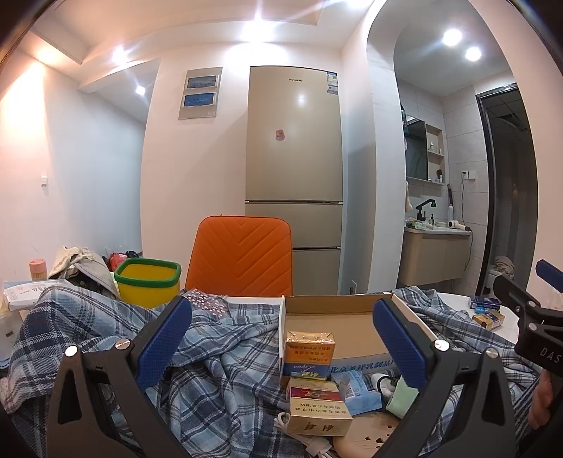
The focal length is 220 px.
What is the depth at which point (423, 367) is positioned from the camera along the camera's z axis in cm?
5.4

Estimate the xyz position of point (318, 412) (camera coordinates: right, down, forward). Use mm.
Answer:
(33, 153, 139)

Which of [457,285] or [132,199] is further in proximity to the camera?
[132,199]

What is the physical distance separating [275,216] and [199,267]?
19.59 inches

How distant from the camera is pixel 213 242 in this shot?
0.72 meters

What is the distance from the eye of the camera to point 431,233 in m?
1.24

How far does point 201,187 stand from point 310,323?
140.4cm

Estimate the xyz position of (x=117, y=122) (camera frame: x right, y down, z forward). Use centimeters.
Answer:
(-238.2, -164.7, 216.6)

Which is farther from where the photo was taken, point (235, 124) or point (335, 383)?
point (235, 124)

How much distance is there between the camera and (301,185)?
3.527ft

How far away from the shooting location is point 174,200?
1504 millimetres

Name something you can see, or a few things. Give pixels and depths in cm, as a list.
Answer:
- plaid shirt (218, 356): 25.5 cm

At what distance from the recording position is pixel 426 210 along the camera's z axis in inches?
64.72

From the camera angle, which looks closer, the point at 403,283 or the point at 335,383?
the point at 335,383

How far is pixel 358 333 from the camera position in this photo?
13.16 inches

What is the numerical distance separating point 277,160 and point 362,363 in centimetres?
98.8

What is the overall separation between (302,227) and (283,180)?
0.26 metres

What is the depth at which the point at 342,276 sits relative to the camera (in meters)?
1.73
